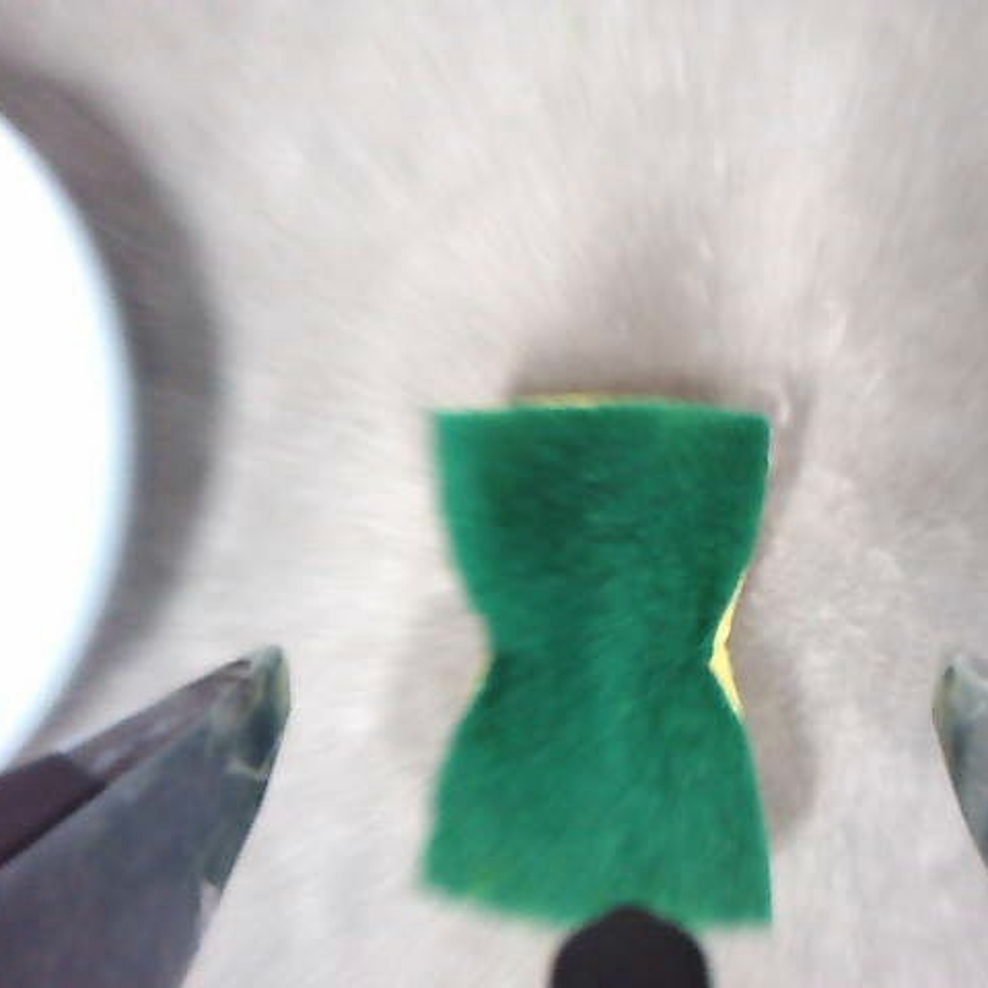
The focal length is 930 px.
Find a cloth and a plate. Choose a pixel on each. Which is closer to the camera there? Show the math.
Cloth: at (602, 661), depth ~ 17.3 cm
Plate: at (11, 431), depth ~ 21.9 cm
Compare the depths: 17.3 < 21.9
Closer: cloth
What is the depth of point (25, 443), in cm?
21.9
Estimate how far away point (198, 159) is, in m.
0.22
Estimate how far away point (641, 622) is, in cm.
17.1
